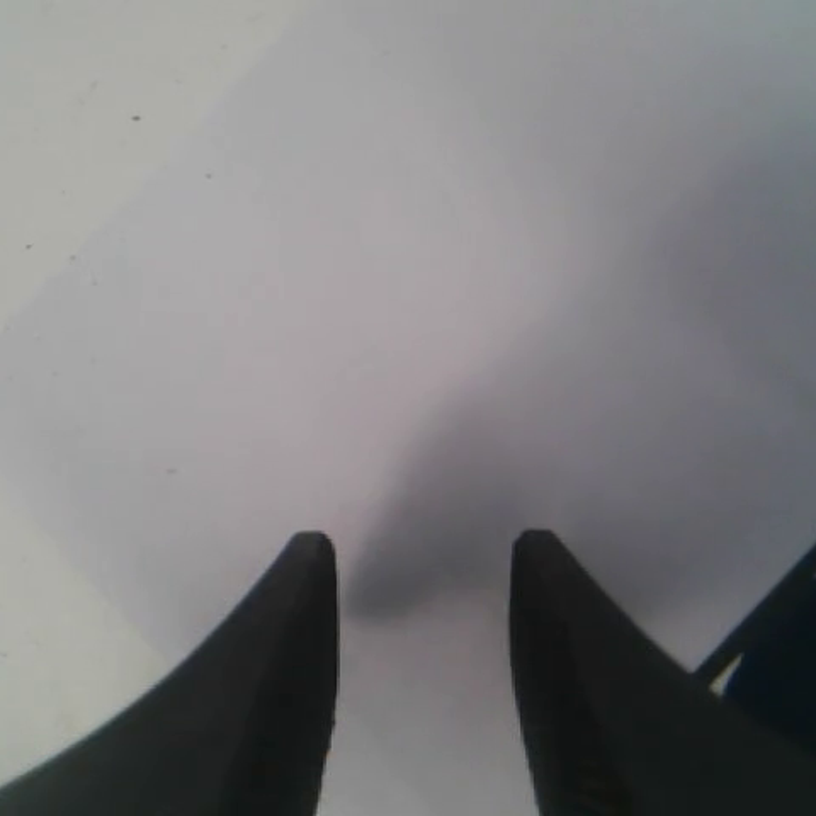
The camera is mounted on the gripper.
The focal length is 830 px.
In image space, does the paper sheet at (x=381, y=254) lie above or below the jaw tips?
Above.
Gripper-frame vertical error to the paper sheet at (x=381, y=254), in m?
0.042 up
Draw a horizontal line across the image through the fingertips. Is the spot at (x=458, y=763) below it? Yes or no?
Yes.
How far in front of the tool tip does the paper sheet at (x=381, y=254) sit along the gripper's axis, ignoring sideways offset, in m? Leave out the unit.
0.034
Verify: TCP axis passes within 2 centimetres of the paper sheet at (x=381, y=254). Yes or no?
No.
